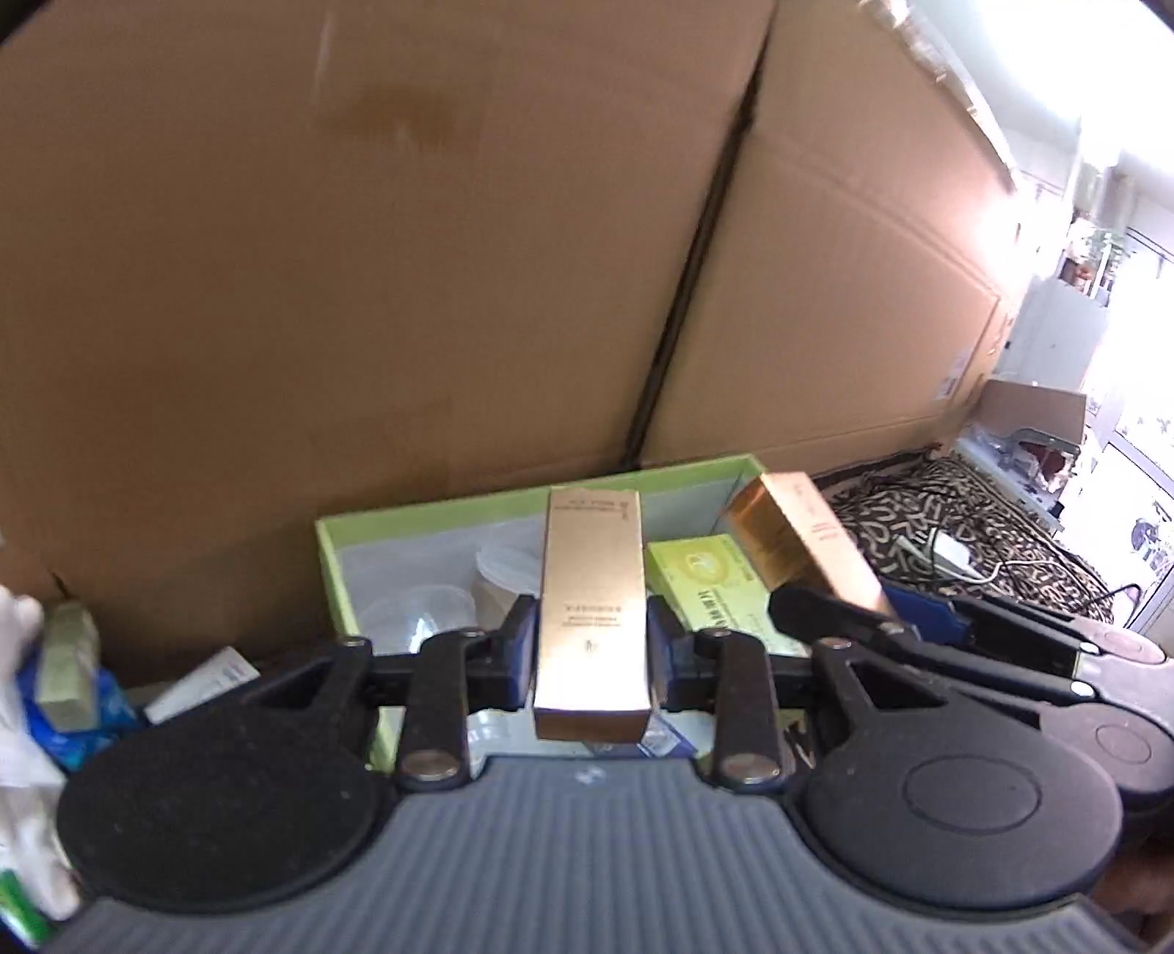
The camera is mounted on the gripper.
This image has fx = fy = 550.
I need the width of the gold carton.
2.7 centimetres
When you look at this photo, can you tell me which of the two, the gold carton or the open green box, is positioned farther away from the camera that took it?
the open green box
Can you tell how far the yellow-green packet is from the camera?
34.1 centimetres
